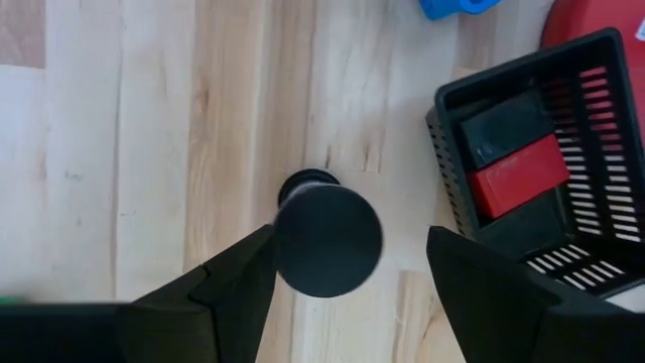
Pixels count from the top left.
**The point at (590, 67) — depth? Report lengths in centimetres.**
Close to 19.5 cm.

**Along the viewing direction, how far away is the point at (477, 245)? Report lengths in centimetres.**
Roughly 8.9 cm from the viewpoint.

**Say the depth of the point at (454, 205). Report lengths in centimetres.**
22.7 cm, roughly.

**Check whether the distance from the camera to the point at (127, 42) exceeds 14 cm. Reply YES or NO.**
YES.

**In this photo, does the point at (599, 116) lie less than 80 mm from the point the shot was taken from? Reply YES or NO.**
NO.

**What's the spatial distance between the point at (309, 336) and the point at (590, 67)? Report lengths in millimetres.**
approx 253 mm

